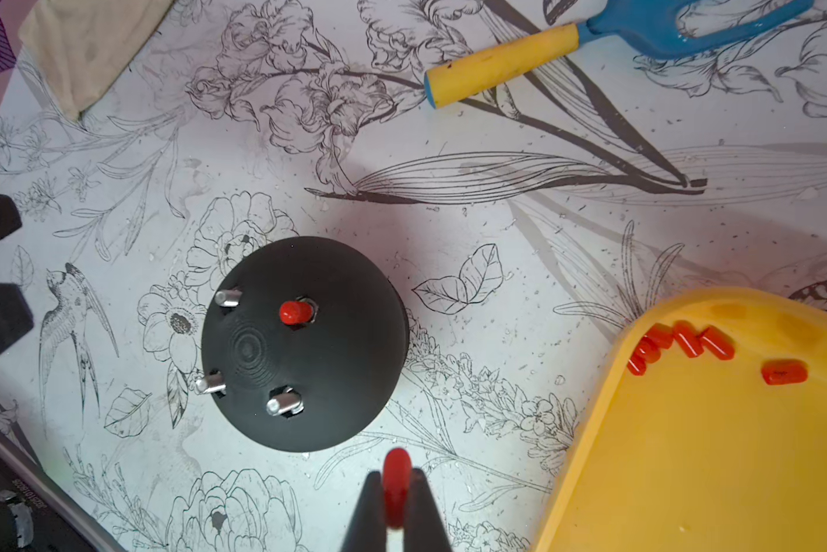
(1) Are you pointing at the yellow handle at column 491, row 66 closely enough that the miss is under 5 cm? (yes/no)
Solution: No.
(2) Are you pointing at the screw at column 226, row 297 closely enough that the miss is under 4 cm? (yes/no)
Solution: No.
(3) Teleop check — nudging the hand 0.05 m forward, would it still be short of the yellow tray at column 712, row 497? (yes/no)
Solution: Yes.
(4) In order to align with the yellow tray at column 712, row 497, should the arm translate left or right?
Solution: right
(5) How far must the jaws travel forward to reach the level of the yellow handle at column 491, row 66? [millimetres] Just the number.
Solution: 233
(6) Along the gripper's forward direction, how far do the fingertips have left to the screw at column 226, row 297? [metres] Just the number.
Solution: 0.103
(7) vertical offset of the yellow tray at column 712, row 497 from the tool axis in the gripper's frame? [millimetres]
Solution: down: 124
